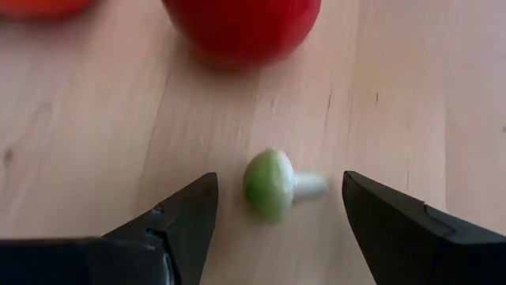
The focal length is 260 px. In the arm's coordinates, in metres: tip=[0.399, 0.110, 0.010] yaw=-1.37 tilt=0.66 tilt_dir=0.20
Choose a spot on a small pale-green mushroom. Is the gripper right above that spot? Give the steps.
Small pale-green mushroom: pixel (273, 186)
Spot straight below the gripper: (277, 186)
Error right in the image ≈ -0.002 m
Error up in the image ≈ 0.000 m
Image right, in the arm's axes = (cos(yaw), sin(yaw)) = (cos(-1.37), sin(-1.37)) = (0.199, -0.980)
Image up, in the arm's axes = (-sin(yaw), cos(yaw)) = (0.980, 0.199)
Move = error right * image right + error up * image up = -0.002 * (0.199, -0.980) + 0.000 * (0.980, 0.199) = (0.000, 0.002) m
Goal = tip + move = (0.399, 0.110) + (0.000, 0.002) = (0.399, 0.112) m
Length of the move = sqrt(0.000^2 + 0.002^2) = 0.002 m
Lined up (within 0.02 m)? 0.002 < 0.02, so yes
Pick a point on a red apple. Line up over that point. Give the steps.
Red apple: pixel (241, 28)
Spot straight below the gripper: (277, 186)
Error right in the image ≈ -0.015 m
Error up in the image ≈ 0.056 m
Image right, in the arm's axes = (cos(yaw), sin(yaw)) = (cos(-1.37), sin(-1.37)) = (0.199, -0.980)
Image up, in the arm's axes = (-sin(yaw), cos(yaw)) = (0.980, 0.199)
Move = error right * image right + error up * image up = -0.015 * (0.199, -0.980) + 0.056 * (0.980, 0.199) = (0.052, 0.026) m
Goal = tip + move = (0.399, 0.110) + (0.052, 0.026) = (0.451, 0.136) m
Length of the move = sqrt(0.052^2 + 0.026^2) = 0.058 m
Lined up to begin with (within 0.02 m)? 0.058 >= 0.02, so no
